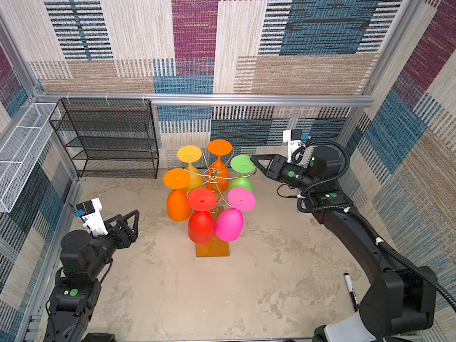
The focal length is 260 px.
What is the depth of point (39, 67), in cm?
88.5
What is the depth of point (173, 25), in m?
0.795
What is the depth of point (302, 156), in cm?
70.4
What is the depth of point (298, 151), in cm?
69.6
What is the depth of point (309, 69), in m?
0.916
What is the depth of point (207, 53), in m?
0.862
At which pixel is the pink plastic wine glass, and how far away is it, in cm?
(229, 228), 78.4 cm
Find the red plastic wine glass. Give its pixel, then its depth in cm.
(201, 226), 75.8 cm
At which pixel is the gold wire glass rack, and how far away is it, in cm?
(213, 248), 96.1 cm
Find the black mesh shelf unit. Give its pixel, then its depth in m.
(102, 138), 1.126 m
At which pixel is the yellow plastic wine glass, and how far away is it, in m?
(190, 154), 0.806 m
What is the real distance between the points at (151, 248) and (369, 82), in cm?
98.6
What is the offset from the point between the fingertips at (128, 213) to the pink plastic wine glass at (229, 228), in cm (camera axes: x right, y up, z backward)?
28.5, -4.7, -5.8
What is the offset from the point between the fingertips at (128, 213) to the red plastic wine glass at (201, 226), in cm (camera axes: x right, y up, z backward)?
20.1, -3.9, -3.2
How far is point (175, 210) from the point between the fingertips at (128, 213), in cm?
14.5
